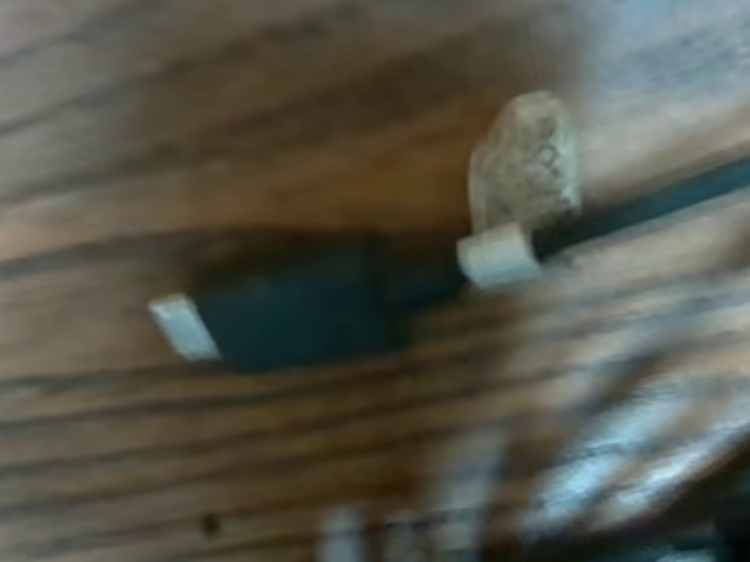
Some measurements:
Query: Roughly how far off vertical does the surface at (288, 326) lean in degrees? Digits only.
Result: 80
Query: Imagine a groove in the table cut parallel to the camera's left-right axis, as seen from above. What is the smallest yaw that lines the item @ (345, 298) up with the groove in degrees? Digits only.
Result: 13
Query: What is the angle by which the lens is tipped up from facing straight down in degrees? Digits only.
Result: 17
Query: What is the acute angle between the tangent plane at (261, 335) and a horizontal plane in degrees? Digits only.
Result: 10
